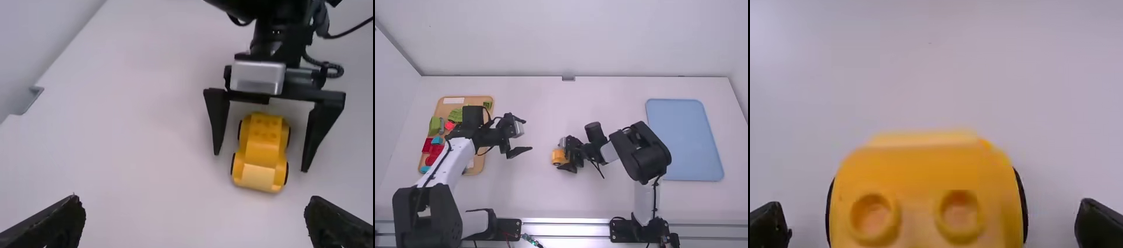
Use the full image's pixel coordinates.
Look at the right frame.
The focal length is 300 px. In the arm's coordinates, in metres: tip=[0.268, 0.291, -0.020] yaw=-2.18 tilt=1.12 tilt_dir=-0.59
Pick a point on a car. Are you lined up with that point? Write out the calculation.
Car: pixel (925, 226)
Where the gripper would land if lowered vertically: (931, 217)
Error right in the image ≈ -0.001 m
Error up in the image ≈ -0.008 m
Image right, in the arm's axes = (cos(yaw), sin(yaw)) = (cos(-2.18), sin(-2.18)) = (-0.572, -0.820)
Image up, in the arm's axes = (-sin(yaw), cos(yaw)) = (0.820, -0.572)
Move = error right · image right + error up · image up = -0.001 · (-0.572, -0.820) + (-0.008) · (0.820, -0.572) = (-0.006, 0.005) m
Goal = tip + move = (0.268, 0.291) + (-0.006, 0.005) = (0.262, 0.296) m
Length of the move = √((-0.006)² + 0.005²) = 0.008 m
Lined up (within 0.02 m)? 0.008 < 0.02, so yes
